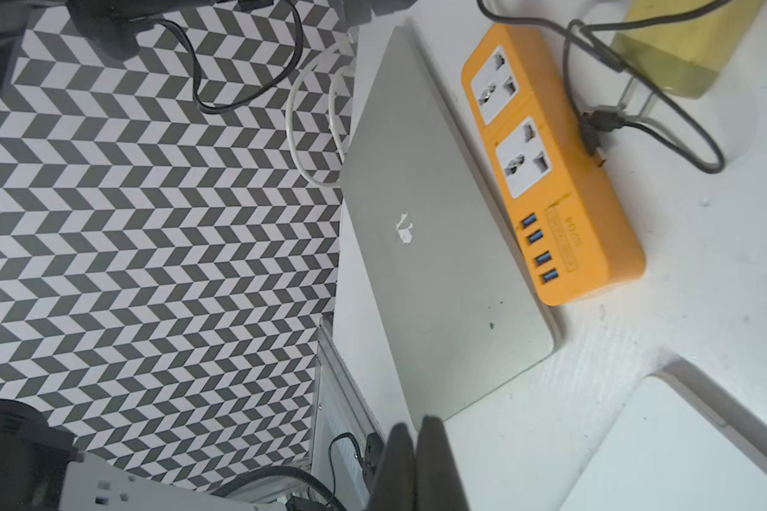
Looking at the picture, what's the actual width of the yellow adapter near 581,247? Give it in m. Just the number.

0.050

